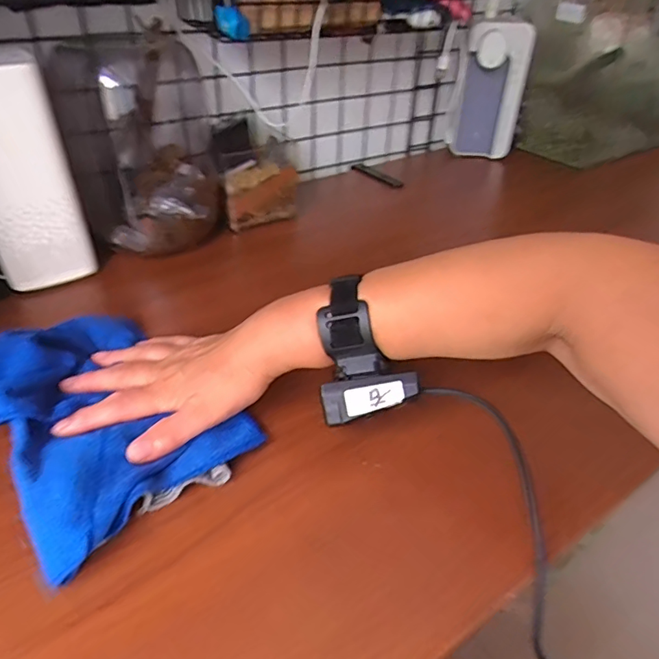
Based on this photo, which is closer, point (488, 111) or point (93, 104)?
point (93, 104)

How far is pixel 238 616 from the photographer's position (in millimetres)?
276

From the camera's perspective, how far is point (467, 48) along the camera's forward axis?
71.5 cm

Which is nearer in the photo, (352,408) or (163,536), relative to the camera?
(163,536)

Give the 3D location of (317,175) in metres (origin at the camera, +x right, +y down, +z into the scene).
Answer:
(-0.019, -0.244, 0.810)

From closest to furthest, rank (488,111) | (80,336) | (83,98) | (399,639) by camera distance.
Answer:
(399,639) → (80,336) → (83,98) → (488,111)

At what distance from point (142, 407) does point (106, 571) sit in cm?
11.4

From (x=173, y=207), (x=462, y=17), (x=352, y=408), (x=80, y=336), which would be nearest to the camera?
(x=352, y=408)

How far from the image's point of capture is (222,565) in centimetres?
29.5

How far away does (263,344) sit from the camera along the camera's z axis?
356 mm

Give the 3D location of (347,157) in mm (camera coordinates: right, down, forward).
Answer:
(29, -277, 822)

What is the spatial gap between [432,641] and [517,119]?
786mm

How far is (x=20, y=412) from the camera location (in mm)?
352

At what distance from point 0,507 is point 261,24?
49.5cm

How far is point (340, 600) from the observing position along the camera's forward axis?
0.28 meters

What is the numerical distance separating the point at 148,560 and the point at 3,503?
111mm

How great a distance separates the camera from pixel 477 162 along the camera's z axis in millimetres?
833

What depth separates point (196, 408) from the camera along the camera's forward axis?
14.10 inches

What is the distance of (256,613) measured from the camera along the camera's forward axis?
276mm

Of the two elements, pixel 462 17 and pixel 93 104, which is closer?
pixel 93 104

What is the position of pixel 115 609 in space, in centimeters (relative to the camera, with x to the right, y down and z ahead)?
(-11.7, 15.3, 27.9)

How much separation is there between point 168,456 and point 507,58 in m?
0.70

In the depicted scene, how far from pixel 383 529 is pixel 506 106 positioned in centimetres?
69.9
